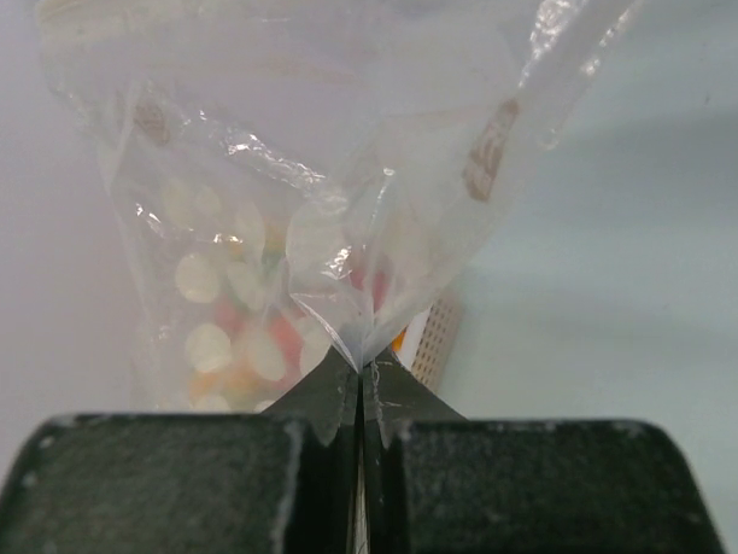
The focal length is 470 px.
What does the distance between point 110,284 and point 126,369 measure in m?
0.112

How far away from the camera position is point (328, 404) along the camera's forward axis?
0.085 meters

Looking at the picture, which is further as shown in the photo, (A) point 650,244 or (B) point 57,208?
(B) point 57,208

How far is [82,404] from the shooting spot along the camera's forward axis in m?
0.565

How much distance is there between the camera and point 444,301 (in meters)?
0.447

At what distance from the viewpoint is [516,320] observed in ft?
1.465

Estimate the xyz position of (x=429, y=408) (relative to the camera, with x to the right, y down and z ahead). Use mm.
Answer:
(11, 23, 83)

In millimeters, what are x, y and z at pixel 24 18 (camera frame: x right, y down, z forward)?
(-369, -276, 495)

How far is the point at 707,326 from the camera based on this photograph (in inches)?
13.37

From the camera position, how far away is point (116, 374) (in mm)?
588

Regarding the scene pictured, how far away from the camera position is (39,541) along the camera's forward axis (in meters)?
0.030

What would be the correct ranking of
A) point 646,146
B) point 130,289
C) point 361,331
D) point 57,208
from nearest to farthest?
point 361,331
point 646,146
point 57,208
point 130,289

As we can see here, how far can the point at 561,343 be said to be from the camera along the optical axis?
0.409 meters

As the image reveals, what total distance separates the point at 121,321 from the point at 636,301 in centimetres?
56.8

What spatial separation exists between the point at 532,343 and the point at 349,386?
1.202 ft

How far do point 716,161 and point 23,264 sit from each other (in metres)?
0.684

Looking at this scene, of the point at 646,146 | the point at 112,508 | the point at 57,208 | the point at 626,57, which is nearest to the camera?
the point at 112,508

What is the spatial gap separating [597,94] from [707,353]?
0.284 m

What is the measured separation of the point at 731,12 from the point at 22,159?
0.717 metres

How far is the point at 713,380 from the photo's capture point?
32.6 cm

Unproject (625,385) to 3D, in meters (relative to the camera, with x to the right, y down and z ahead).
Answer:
(0.197, 0.083, 0.362)

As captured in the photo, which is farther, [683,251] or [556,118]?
[556,118]

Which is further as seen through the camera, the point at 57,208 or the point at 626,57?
the point at 57,208
